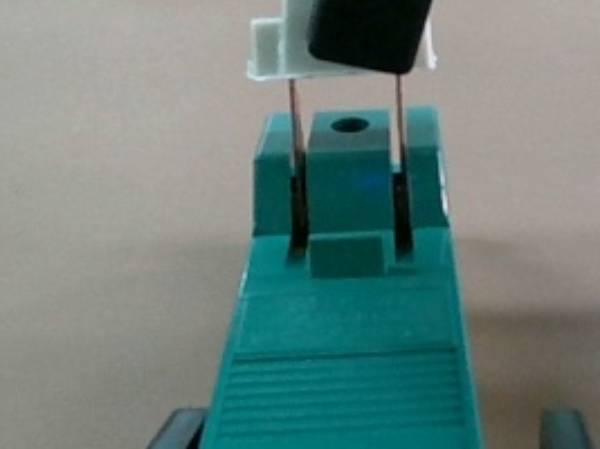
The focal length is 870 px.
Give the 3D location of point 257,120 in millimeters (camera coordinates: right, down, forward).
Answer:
(-15, -40, 338)

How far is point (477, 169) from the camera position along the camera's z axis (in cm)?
28.6

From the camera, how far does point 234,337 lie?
0.529 ft

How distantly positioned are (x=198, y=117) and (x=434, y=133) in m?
0.165

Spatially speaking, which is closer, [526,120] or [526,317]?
[526,317]

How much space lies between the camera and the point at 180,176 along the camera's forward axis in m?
0.296

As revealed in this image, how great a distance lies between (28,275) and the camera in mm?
247

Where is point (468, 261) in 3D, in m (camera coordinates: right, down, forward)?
(0.046, 0.010, 0.236)

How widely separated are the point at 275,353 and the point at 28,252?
0.125 meters

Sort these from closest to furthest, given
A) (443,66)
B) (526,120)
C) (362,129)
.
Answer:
(362,129), (526,120), (443,66)

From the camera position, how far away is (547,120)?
12.63 inches

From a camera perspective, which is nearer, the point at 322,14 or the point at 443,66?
the point at 322,14

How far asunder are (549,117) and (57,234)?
0.179 m

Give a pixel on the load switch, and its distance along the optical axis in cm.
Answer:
[344,387], 14.7 cm

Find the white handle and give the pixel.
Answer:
(279, 43)

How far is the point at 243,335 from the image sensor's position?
0.530 feet

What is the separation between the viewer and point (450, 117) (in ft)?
1.080

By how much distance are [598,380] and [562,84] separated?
19.9cm

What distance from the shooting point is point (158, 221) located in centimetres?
26.9
